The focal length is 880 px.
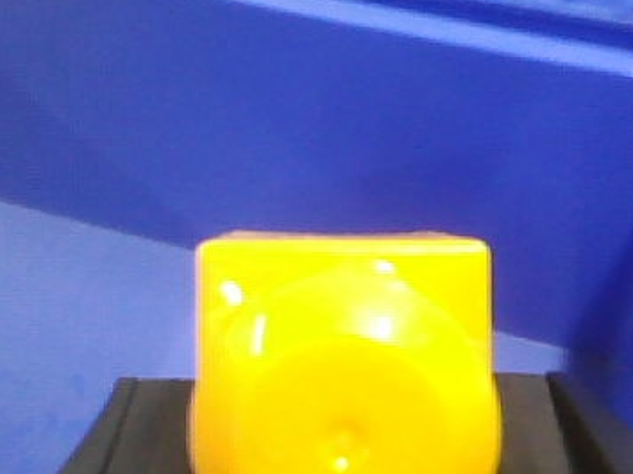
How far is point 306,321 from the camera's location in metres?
0.080

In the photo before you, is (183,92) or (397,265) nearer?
(397,265)

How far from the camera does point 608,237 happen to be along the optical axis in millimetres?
416

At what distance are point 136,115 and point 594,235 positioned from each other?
241 mm

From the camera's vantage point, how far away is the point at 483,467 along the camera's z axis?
77mm

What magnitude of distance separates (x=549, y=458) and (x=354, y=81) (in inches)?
13.14

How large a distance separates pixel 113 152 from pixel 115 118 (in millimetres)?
24

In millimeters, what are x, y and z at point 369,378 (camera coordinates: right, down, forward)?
(4, 12, 76)

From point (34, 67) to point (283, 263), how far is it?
42.0 cm

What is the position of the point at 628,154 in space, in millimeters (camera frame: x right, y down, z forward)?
(138, -36, 388)

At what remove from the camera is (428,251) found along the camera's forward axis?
0.314 ft

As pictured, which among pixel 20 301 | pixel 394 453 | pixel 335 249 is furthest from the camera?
pixel 20 301

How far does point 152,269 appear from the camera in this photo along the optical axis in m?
0.512

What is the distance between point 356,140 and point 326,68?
39 millimetres

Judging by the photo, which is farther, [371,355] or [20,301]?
[20,301]

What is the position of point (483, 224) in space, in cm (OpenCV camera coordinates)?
(8.3, -0.6, 43.6)

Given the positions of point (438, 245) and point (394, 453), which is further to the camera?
point (438, 245)

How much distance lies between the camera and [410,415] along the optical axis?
0.074m

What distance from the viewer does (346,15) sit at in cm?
40.6

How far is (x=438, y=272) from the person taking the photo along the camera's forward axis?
0.095 meters

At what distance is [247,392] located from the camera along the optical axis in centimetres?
7.5

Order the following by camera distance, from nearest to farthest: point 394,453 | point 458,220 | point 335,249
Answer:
point 394,453
point 335,249
point 458,220

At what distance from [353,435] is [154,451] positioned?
0.030 m
